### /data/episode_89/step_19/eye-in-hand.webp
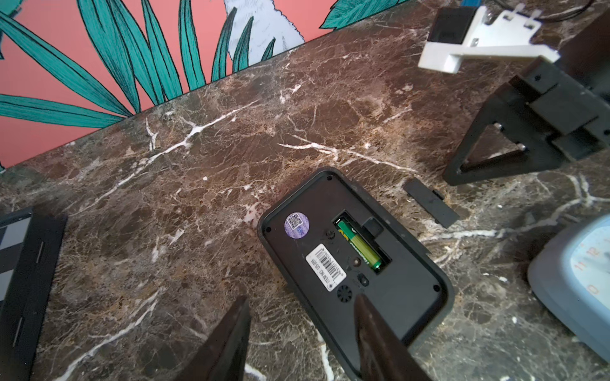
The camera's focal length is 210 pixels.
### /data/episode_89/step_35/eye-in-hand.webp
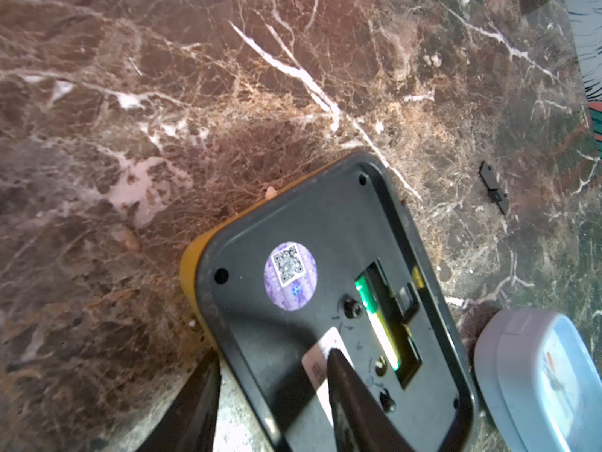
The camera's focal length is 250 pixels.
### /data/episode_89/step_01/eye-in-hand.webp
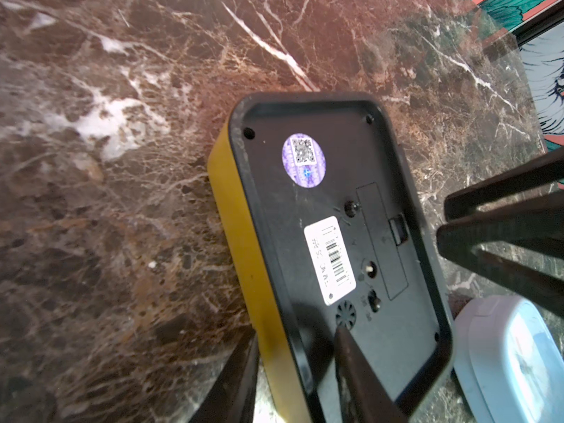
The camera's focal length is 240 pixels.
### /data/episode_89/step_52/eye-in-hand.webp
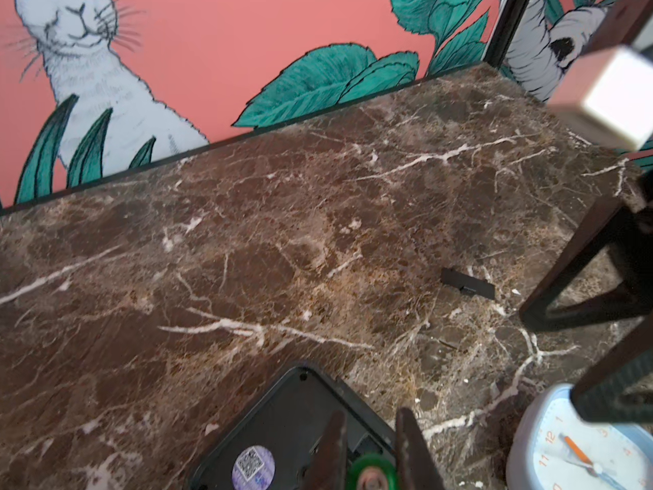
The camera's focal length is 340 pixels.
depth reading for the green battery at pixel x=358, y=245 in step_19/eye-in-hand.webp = 0.19 m
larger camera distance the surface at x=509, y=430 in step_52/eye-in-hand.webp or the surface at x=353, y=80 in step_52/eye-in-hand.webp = The surface at x=353, y=80 in step_52/eye-in-hand.webp
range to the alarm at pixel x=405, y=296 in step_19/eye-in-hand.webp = 0.16 m
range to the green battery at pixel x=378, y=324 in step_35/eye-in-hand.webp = 0.12 m
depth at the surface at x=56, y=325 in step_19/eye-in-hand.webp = 0.22 m
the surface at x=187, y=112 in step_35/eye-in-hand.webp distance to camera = 0.11 m
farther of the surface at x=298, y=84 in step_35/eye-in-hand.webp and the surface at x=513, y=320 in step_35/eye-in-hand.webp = The surface at x=513, y=320 in step_35/eye-in-hand.webp
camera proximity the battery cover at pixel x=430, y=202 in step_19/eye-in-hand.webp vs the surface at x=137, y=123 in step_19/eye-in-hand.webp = The battery cover at pixel x=430, y=202 in step_19/eye-in-hand.webp
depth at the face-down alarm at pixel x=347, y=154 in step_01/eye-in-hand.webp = 0.12 m
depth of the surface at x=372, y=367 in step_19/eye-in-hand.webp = 0.08 m
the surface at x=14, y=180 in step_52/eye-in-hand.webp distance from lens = 0.37 m
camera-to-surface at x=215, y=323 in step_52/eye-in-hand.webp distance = 0.30 m
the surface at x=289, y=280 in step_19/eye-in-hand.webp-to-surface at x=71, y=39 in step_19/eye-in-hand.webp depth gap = 0.11 m
